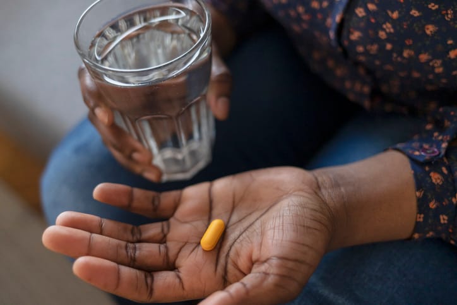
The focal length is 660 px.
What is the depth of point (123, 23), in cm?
39.6
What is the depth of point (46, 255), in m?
0.530
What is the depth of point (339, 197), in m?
0.381
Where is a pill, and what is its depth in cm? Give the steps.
Position in the image: (212, 234)
Endpoints: (203, 249), (221, 220)
Apparent size = √((221 - 203)² + (249 - 220)²) = 34 px
Physical size ≈ 1.9 cm
Depth = focal length · physical size / apparent size = 660 · 1.9 / 34 = 36.9 cm
